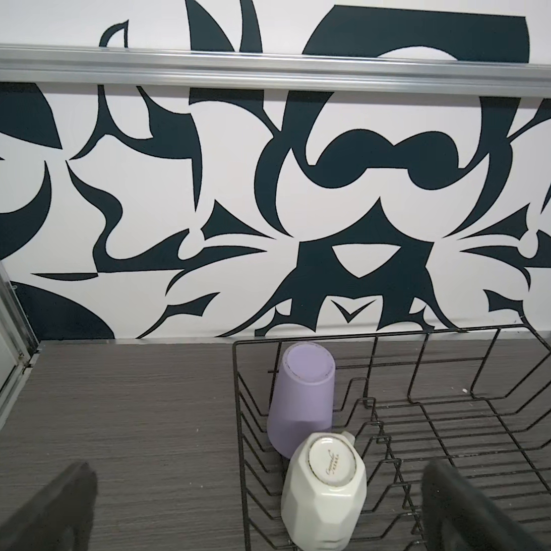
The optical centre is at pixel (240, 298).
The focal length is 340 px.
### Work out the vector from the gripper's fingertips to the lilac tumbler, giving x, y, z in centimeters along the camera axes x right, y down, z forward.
5.6, 7.6, 28.7

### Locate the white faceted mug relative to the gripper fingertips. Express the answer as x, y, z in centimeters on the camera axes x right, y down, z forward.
6.4, 11.2, 20.1

